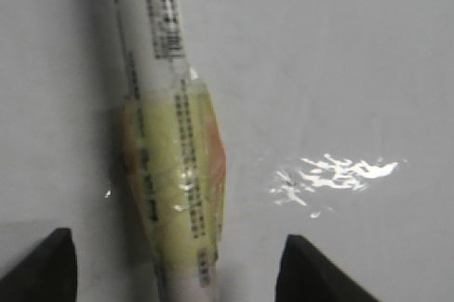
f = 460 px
Operator: how far r the fingers from the marker at [170, 173]
Robot: Approx. 2.8 cm
